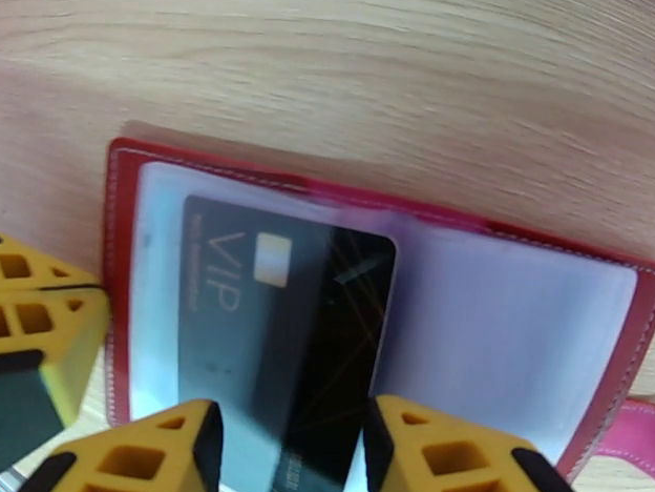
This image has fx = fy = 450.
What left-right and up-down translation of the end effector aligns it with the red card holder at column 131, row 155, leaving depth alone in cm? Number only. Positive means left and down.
[+4.6, -4.1]
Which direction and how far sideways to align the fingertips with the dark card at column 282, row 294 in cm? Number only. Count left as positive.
+0.3
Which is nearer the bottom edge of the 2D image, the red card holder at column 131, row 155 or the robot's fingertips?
the robot's fingertips
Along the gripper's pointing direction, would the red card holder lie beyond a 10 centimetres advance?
no
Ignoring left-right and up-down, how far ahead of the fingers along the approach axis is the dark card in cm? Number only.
2.6
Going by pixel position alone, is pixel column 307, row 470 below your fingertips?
yes
